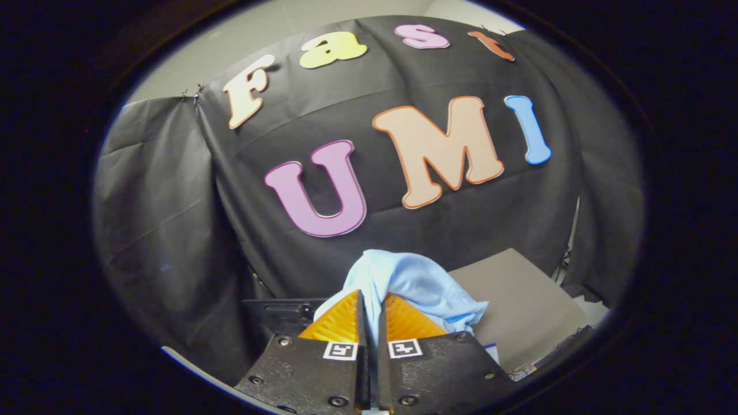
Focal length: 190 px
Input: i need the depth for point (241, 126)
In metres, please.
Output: 0.464 m.
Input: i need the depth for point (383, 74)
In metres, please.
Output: 0.406 m.
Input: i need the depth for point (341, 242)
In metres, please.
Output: 0.603 m.
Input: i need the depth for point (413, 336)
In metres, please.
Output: 0.076 m.
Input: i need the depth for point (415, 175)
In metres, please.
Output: 0.498 m.
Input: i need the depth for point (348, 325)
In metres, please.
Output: 0.087 m.
